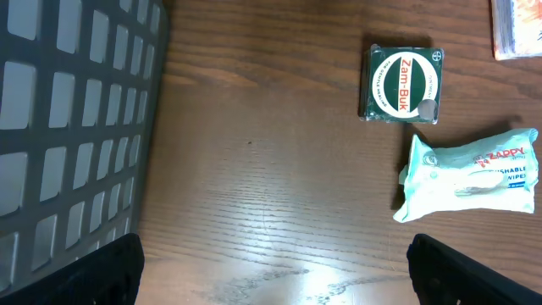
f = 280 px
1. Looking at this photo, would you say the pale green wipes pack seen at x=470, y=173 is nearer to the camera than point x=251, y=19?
Yes
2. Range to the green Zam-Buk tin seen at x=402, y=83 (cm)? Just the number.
23.2
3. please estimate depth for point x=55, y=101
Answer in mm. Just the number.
129
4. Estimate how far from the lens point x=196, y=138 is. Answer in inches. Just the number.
10.8
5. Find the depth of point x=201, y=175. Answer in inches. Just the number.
10.9
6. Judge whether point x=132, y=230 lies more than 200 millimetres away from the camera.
Yes
